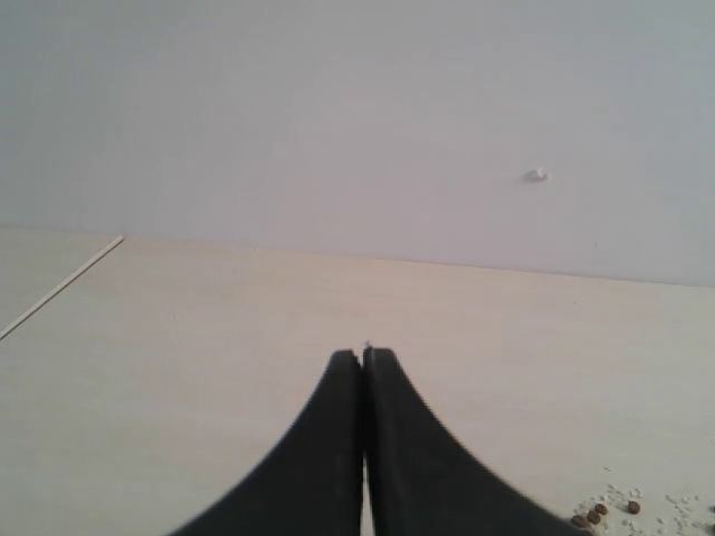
direct distance the surface at x=315, y=443–the surface at x=202, y=301 (mm)	541
point-to-point distance the surface at x=690, y=263–the surface at x=488, y=110 (mm)	314
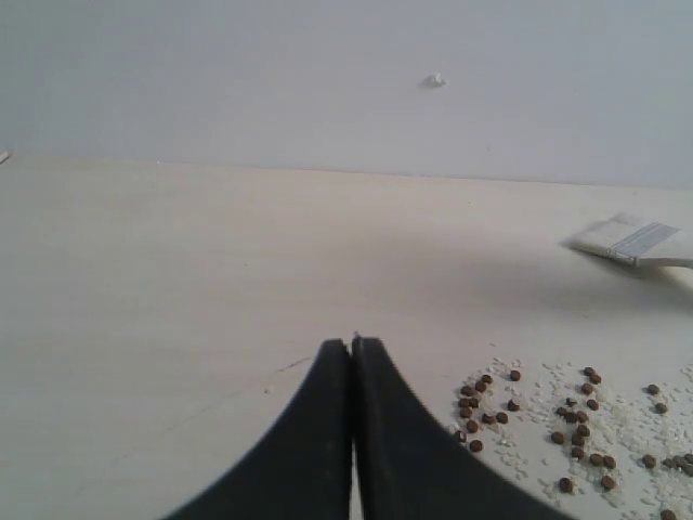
direct distance the surface at x=617, y=239–the surface at x=365, y=159 (mm)	307
point-to-point distance the surface at x=478, y=163–the surface at x=557, y=310 (mm)	276
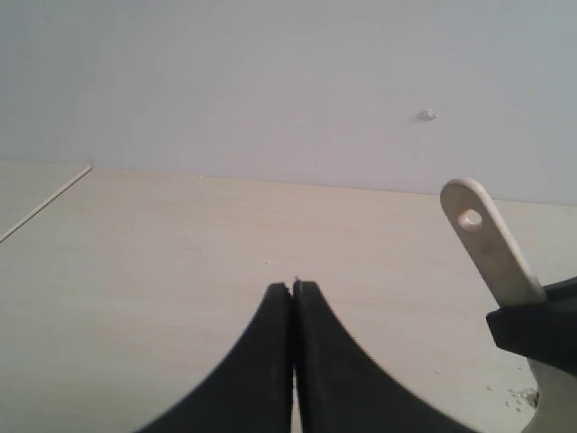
direct distance the surface at x=294, y=368–the surface at x=264, y=193 (mm)	573
point-to-point distance the surface at x=153, y=320–the surface at x=463, y=385 (mm)	278
